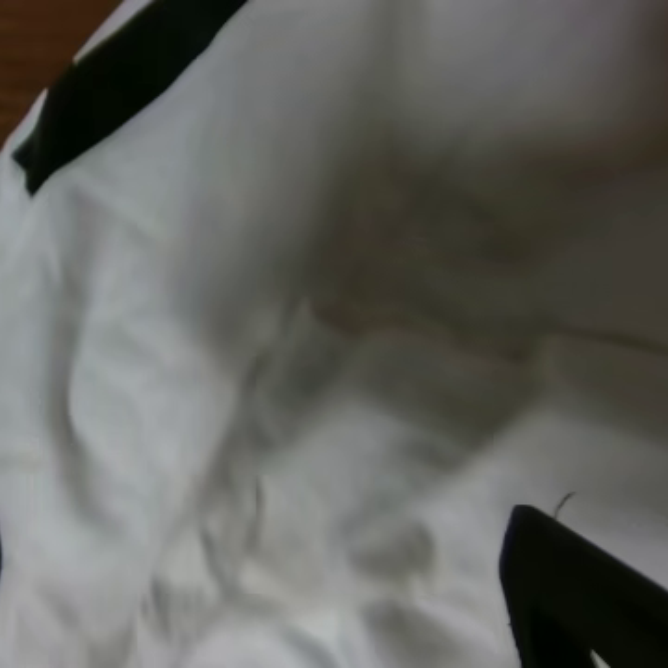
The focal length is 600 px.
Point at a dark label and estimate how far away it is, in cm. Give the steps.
Pixel: (117, 84)
Edge pixels: (96, 44), (146, 107)
Size in pixels = sqrt((146 - 96)**2 + (107 - 44)**2) = 80 px
Physical size ~ 2.3 cm
Distance from the camera = focal length * physical size / size in pixels = 600 * 2.3 / 80 = 17.2 cm
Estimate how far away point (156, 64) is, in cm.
16.3
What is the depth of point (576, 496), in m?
0.138
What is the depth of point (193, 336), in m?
0.161
